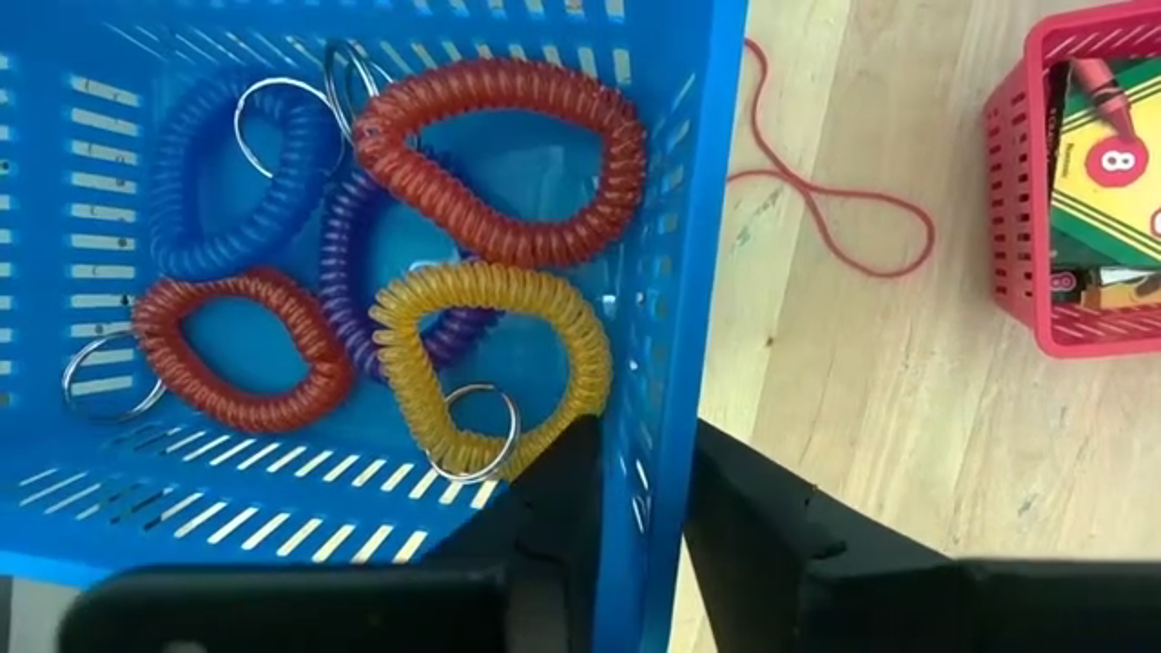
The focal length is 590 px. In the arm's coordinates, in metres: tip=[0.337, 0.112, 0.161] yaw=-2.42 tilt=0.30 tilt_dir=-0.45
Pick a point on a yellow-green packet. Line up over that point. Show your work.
Yellow-green packet: at (1109, 155)
Spot straight below the gripper: (651, 348)
Offset right in the image ≈ 0.154 m
Offset up in the image ≈ 0.072 m
Image right, in the arm's axes = (cos(yaw), sin(yaw)) = (cos(-2.42), sin(-2.42)) = (-0.751, -0.661)
Image up, in the arm's axes = (-sin(yaw), cos(yaw)) = (0.661, -0.751)
Move = offset right * image right + offset up * image up = 0.154 * (-0.751, -0.661) + 0.072 * (0.661, -0.751) = (-0.068, -0.156) m
Target = tip + move = (0.337, 0.112) + (-0.068, -0.156) = (0.269, -0.044) m
Distance to move = sqrt((-0.068)^2 + (-0.156)^2) = 0.170 m
Lined up already (within 0.02 m)? 0.170 >= 0.02, so no
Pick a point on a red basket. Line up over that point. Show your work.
Red basket: at (1027, 272)
Spot straight below the gripper: (651, 348)
Offset right in the image ≈ 0.134 m
Offset up in the image ≈ 0.033 m
Image right, in the arm's axes = (cos(yaw), sin(yaw)) = (cos(-2.42), sin(-2.42)) = (-0.751, -0.661)
Image up, in the arm's axes = (-sin(yaw), cos(yaw)) = (0.661, -0.751)
Move = offset right * image right + offset up * image up = 0.134 * (-0.751, -0.661) + 0.033 * (0.661, -0.751) = (-0.079, -0.113) m
Target = tip + move = (0.337, 0.112) + (-0.079, -0.113) = (0.258, -0.001) m
Distance to move = sqrt((-0.079)^2 + (-0.113)^2) = 0.138 m
Lined up already (within 0.02 m)? 0.138 >= 0.02, so no
